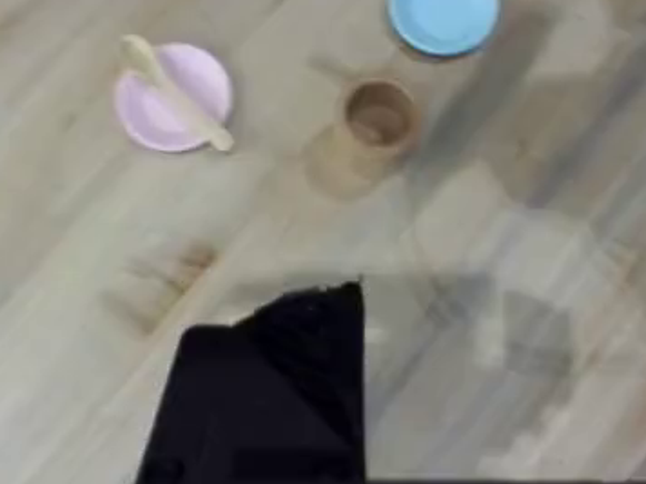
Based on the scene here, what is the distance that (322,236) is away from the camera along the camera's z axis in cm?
46.4

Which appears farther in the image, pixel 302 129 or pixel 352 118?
pixel 302 129

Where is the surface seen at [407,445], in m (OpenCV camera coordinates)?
(0.057, 0.137, 0.441)

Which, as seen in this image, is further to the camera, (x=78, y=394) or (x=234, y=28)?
(x=234, y=28)

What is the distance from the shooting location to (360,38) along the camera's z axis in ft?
1.60

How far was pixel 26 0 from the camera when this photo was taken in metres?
0.50

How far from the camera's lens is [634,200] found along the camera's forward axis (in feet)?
1.52

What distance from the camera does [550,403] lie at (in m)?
0.44

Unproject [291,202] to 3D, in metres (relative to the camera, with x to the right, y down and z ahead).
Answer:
(-0.022, -0.028, 0.468)

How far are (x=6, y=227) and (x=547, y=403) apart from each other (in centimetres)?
39.1

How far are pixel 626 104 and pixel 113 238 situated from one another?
1.249 feet

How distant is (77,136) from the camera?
1.576 feet

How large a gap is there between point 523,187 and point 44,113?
345 mm

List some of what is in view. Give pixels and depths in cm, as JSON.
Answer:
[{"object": "light-blue plate", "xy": [443, 4], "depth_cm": 48.4}, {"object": "brown container", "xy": [371, 124], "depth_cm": 45.5}]

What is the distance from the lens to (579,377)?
44.6 cm

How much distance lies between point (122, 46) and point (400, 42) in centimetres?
19.7

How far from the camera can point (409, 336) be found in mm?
452
